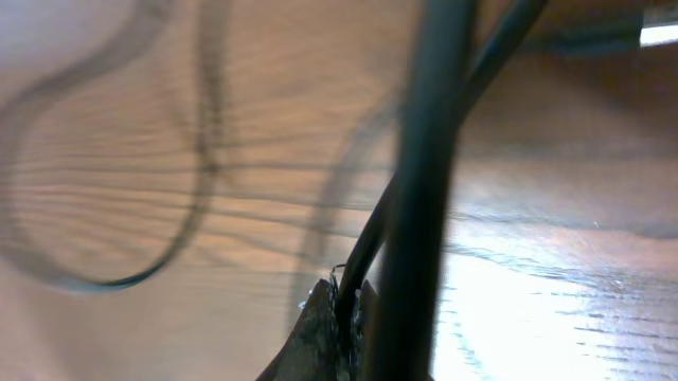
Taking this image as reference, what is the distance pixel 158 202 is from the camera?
23.7 centimetres

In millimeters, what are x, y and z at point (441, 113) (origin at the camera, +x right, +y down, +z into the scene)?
(41, -29, 133)

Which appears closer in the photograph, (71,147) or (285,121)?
(285,121)

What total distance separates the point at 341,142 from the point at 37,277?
16.63 inches

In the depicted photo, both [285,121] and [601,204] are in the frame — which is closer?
[601,204]

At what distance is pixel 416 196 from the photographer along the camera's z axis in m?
0.144

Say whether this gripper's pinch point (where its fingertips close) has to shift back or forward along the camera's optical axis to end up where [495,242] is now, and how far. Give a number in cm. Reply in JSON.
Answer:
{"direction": "forward", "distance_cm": 3.9}

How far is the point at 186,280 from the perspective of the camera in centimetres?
24.1

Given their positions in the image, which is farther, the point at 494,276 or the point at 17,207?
the point at 17,207

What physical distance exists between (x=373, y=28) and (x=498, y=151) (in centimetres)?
6.9

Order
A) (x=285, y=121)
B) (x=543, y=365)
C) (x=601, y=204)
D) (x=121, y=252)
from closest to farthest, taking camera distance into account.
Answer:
(x=601, y=204) → (x=543, y=365) → (x=285, y=121) → (x=121, y=252)

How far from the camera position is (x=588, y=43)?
0.349 ft

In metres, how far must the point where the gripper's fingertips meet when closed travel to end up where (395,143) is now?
0.078

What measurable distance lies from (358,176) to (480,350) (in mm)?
92

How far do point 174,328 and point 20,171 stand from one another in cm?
24.0

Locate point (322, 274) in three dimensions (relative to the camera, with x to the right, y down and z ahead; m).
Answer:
(-0.007, 0.045, 0.180)

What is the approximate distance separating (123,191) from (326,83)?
0.627 ft

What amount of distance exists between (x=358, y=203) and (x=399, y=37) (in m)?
0.072

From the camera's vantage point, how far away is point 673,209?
105mm

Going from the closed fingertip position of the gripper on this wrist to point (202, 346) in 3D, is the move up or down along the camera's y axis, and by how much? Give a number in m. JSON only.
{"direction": "down", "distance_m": 0.081}

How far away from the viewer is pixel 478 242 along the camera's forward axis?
0.449 feet

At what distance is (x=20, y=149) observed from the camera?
328mm

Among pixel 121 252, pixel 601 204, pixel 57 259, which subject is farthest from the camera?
pixel 57 259

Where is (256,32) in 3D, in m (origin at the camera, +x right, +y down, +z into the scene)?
(-0.038, -0.076, 0.166)

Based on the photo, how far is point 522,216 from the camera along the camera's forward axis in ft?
0.416

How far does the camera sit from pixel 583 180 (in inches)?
4.53

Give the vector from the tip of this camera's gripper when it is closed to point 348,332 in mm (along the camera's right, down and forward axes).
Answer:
(3, -7, -29)
